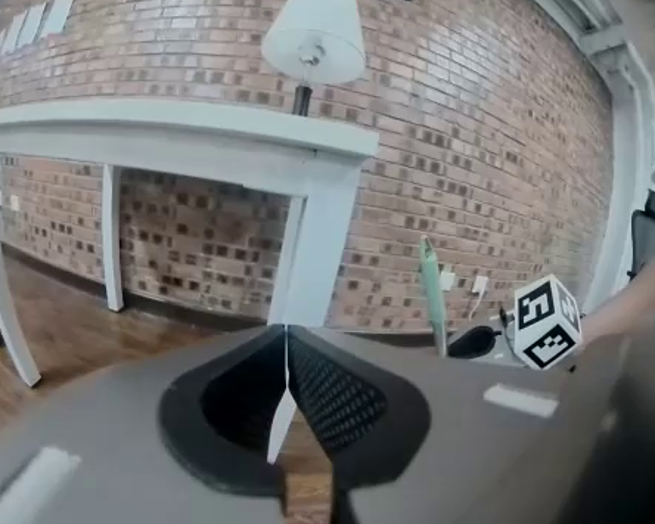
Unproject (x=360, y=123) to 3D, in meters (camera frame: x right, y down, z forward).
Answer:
(0.144, -0.516, 0.746)

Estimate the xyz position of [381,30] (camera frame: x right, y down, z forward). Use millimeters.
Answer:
(275, -916, 616)

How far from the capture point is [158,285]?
0.807 m

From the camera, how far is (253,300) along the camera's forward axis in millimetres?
911

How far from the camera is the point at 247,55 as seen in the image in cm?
56.1

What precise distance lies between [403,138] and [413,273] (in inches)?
23.14

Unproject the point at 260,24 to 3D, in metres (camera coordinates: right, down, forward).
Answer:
(-0.215, -0.891, 0.519)

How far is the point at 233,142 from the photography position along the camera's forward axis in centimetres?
19.3

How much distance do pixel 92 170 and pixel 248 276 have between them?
0.845m

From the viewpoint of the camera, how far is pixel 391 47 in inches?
25.72

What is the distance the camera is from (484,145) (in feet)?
2.915

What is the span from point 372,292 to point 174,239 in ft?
2.841

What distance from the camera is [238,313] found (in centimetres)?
92.1

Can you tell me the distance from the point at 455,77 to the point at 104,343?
1.839 meters

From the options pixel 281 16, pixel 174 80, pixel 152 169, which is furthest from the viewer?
pixel 174 80

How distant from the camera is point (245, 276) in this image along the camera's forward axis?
86.7cm

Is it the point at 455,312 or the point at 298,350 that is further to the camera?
the point at 455,312

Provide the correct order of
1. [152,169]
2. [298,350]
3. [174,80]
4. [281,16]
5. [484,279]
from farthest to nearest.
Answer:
1. [484,279]
2. [174,80]
3. [281,16]
4. [152,169]
5. [298,350]

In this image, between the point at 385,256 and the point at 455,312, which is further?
the point at 455,312

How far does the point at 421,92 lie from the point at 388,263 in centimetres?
73.9

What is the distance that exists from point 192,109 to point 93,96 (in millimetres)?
1042

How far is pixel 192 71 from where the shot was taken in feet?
1.757
